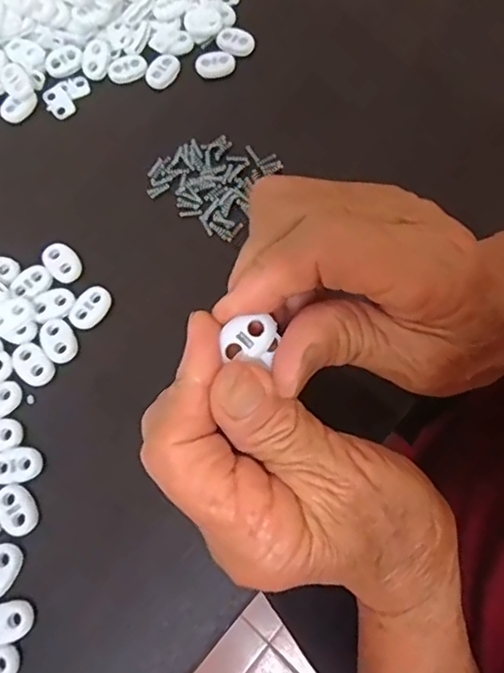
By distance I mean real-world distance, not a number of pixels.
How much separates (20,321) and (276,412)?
0.163m

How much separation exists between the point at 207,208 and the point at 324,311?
14.5 cm

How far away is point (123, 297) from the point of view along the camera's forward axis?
0.301 metres

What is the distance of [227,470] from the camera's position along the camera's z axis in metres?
0.177

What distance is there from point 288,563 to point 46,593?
144mm

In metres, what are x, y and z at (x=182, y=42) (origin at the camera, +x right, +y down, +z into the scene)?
(-0.040, -0.171, 0.333)

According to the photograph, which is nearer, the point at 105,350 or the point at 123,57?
the point at 105,350

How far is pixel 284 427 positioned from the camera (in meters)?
0.184

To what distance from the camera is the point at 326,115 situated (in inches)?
17.73

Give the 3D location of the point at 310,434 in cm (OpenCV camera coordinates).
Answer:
(1.9, 3.0, 18.6)

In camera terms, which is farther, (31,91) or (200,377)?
(31,91)

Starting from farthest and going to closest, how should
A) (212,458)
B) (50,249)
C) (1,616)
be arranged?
(50,249), (1,616), (212,458)

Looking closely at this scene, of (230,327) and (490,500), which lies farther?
(490,500)

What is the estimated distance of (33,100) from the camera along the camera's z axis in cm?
33.3

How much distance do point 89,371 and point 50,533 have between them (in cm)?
7.3

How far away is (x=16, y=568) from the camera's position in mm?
268

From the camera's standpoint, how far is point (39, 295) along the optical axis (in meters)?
0.297

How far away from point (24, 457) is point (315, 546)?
6.26 inches

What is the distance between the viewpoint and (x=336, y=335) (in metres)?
0.184

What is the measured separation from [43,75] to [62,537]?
0.813 feet

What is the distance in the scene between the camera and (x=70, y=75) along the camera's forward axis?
337 millimetres

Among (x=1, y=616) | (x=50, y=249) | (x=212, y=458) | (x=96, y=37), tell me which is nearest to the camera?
(x=212, y=458)

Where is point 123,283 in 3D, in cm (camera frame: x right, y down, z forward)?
(-6.5, -2.8, 30.4)
